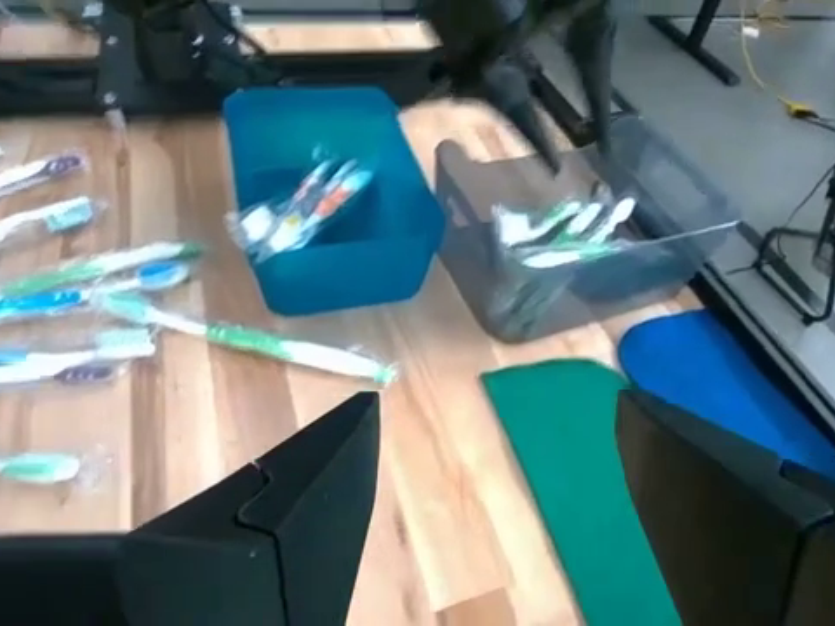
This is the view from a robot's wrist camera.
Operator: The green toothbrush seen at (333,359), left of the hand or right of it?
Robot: left
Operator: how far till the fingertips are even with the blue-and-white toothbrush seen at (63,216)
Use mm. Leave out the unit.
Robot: 302
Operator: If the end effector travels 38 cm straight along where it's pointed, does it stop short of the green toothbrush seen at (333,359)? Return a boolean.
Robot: false
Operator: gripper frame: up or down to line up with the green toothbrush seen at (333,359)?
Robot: down
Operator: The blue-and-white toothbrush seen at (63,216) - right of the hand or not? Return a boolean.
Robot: false
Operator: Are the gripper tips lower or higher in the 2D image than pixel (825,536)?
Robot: higher
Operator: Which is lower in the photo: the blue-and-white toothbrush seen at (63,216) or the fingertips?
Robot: the fingertips
